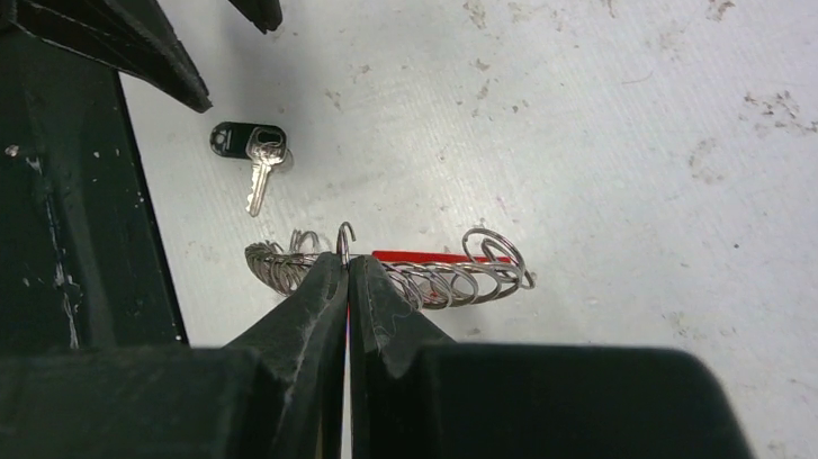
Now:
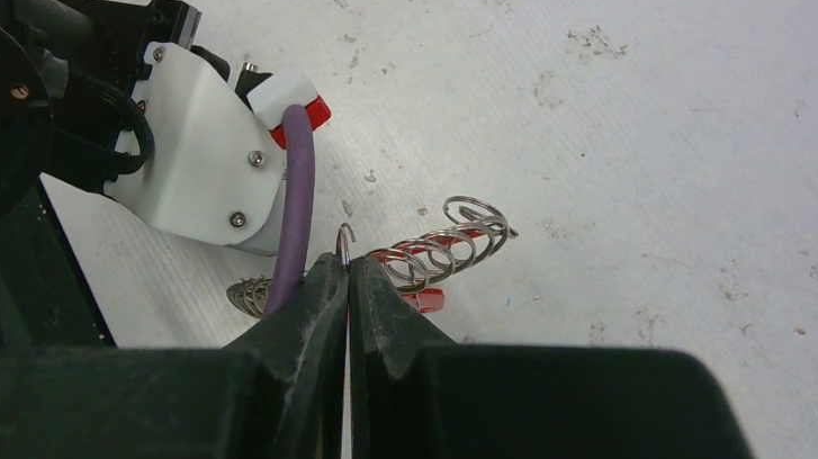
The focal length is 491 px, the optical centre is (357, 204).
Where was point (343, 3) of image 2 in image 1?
[481, 24]
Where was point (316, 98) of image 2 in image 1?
moved
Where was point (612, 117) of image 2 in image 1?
[783, 207]
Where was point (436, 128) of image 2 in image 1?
[563, 184]
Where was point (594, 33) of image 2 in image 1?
[781, 99]
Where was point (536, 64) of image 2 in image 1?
[697, 128]
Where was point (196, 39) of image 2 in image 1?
[316, 42]
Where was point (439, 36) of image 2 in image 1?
[585, 77]
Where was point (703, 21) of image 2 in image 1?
out of view
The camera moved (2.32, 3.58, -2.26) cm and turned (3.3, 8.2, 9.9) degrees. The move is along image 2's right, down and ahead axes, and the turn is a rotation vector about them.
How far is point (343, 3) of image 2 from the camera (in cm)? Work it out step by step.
Same point in image 1: (481, 24)
Lens distortion: small
Without the rotation = (481, 24) rotated by (-3.3, -8.2, -9.9) degrees = (378, 47)
Shift in y = 47 - 3 = 44 px
Pixels from centre = 47 - 204 = -157 px
Depth = (focal length * move down - pixels from centre * move ahead) / shift = (491 * 3.58 - (-157) * (-2.26)) / 44 = (1757.78 - 354.82) / 44 = 1402.96 / 44 = 31.9 cm
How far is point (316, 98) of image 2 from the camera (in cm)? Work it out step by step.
Same point in image 1: it moved, so can't triangulate
Depth ≈ 14.7 cm
